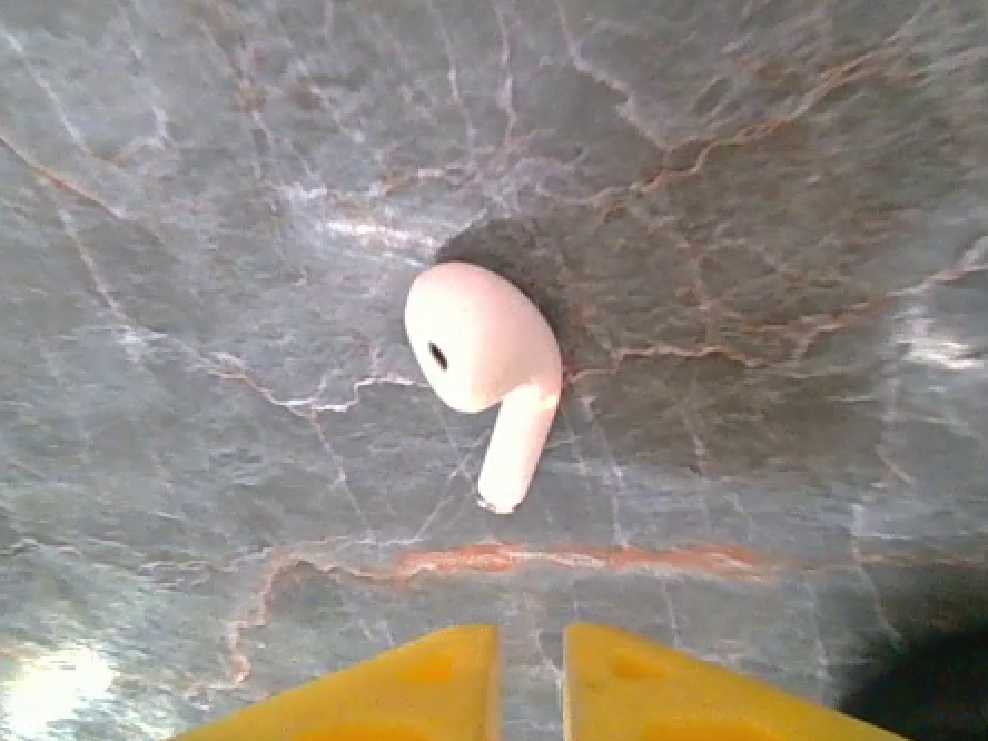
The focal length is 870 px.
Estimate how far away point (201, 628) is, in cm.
15.4
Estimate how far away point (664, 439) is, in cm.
10.3
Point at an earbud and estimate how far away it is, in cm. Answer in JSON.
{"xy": [483, 343], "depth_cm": 8.9}
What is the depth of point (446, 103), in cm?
8.7
